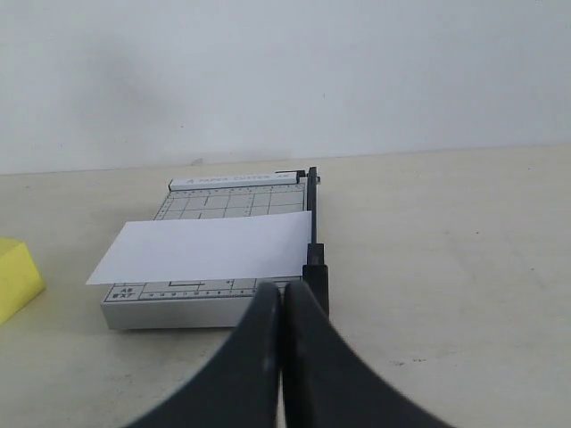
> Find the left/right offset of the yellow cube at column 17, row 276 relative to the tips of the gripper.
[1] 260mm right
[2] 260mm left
2
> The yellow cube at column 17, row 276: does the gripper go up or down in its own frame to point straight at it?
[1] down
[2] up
1
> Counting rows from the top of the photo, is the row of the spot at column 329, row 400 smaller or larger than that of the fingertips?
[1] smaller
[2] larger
2
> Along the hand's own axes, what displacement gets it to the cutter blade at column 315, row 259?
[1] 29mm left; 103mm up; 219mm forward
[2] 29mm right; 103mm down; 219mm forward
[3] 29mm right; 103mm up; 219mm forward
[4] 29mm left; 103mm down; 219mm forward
2
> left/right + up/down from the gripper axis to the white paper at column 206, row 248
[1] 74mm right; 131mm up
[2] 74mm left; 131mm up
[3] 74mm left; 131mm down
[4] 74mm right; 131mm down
3
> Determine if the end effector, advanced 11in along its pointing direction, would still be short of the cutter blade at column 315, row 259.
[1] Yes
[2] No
2
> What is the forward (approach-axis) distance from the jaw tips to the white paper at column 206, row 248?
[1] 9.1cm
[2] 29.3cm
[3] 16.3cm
2
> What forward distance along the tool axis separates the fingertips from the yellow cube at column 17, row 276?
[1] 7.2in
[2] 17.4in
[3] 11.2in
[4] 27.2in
3
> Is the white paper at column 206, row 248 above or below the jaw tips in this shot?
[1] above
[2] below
1
